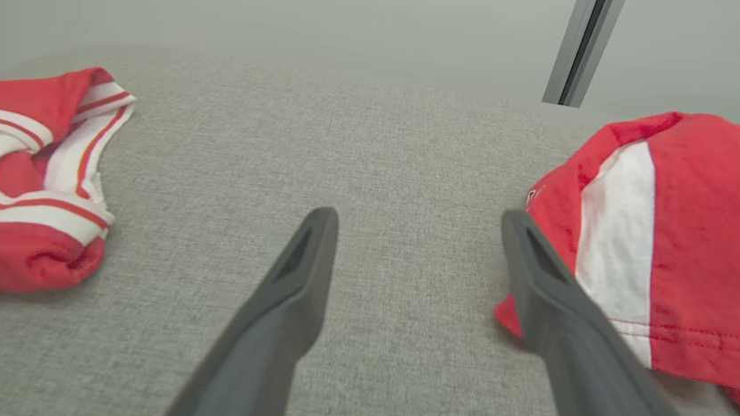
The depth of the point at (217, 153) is 280 mm.
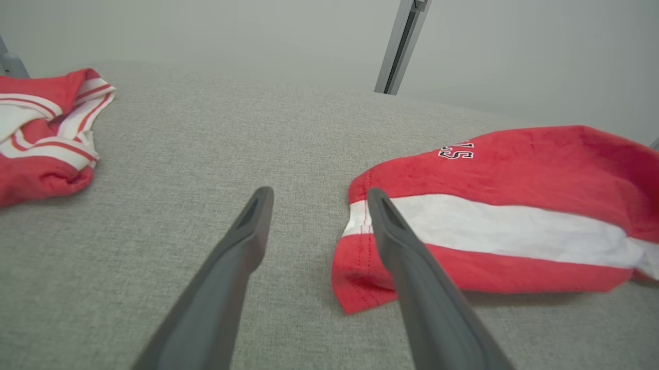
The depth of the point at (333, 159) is 234 mm.
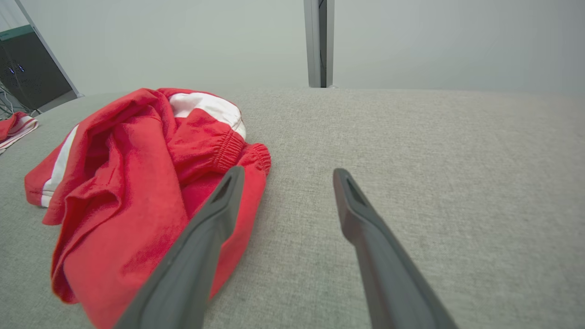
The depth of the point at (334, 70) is 639 mm.
